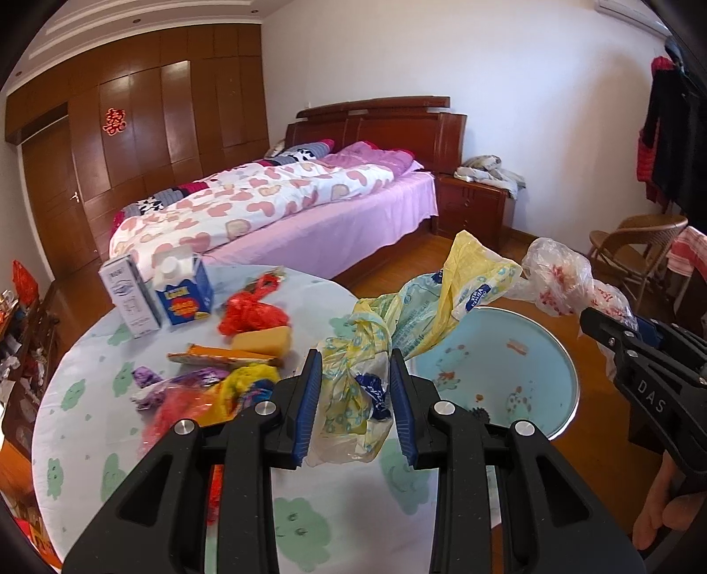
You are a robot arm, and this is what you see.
**Tell me if point (x=521, y=234) is beyond 1 m from the camera. (Y/N)**
Y.

**Does the camera see point (x=330, y=447) from a shorter distance than point (x=216, y=127)? (Y/N)**
Y.

**What is the distance between the camera and point (x=159, y=183)? Use meters.**
Around 2.44 m.

